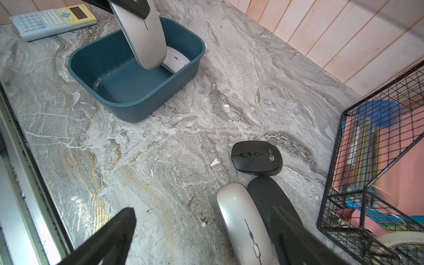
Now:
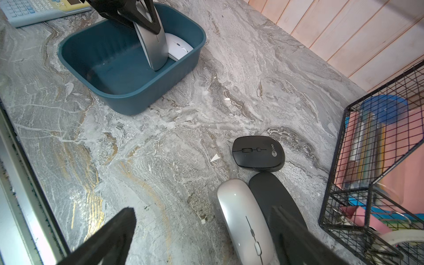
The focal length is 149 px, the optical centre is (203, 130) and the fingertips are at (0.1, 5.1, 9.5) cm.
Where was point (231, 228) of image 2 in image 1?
[231, 231]
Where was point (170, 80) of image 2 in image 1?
[171, 89]
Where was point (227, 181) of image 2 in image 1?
[226, 185]
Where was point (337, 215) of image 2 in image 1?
[335, 218]
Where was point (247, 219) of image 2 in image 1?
[246, 221]
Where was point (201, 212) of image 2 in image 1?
[201, 215]
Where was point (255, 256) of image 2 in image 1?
[254, 258]
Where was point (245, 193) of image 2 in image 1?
[243, 197]
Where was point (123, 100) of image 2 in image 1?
[127, 108]
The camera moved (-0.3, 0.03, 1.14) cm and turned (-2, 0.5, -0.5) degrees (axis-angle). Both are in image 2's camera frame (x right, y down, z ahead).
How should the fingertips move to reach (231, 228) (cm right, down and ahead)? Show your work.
In image 1: (231, 231)
Lens distortion: small
Without the rotation = (231, 231) rotated by (2, -0.5, 0.5) degrees = (228, 224)
Shift in y = 224 - 228 = -4 px, too small to triangulate
Estimated depth ≈ 20.2 cm
Right of the camera ≈ 3.8 cm
Down from the camera ≈ 12.5 cm
Offset = (right, down, depth) - fingertips = (3.8, 12.5, 20.2) - (0.1, 5.1, 9.5) = (3.7, 7.4, 10.7) cm
Between the fingers? no
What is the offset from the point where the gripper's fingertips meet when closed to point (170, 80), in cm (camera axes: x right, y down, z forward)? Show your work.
In image 1: (171, 89)
Lens distortion: small
Without the rotation = (171, 89) rotated by (2, -0.5, 0.5) degrees = (170, 83)
Shift in y = 83 - 80 = 3 px, too small to triangulate
Estimated depth ≈ 27.8 cm
Right of the camera ≈ -6.2 cm
Down from the camera ≈ -8.8 cm
Offset = (right, down, depth) - fingertips = (-6.2, -8.8, 27.8) - (0.1, 5.1, 9.5) = (-6.3, -13.9, 18.3) cm
Between the fingers? no
